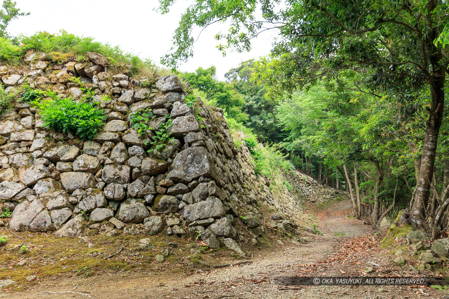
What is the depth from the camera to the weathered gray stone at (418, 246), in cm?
452.7
